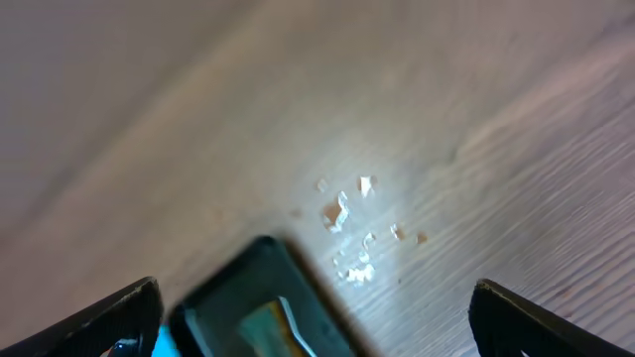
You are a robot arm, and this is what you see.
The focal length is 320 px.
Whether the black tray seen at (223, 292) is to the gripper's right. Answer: no
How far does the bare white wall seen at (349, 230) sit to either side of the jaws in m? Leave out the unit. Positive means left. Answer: no bare white wall visible
